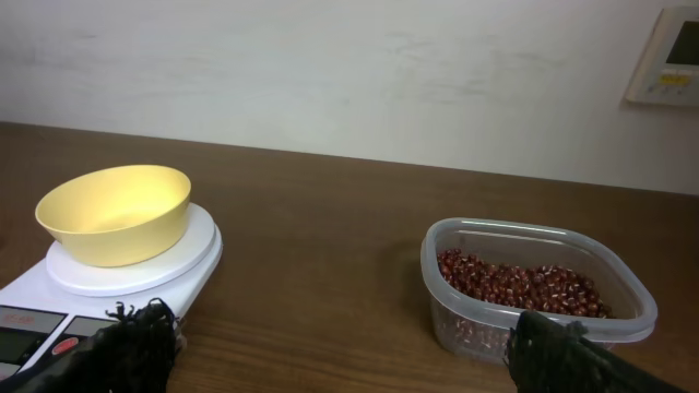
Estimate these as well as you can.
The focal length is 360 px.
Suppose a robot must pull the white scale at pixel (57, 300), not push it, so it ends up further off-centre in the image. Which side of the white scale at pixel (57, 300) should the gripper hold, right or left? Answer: left
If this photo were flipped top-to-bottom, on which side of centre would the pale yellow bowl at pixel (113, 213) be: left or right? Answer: left
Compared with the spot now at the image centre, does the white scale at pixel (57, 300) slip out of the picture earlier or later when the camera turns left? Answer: later
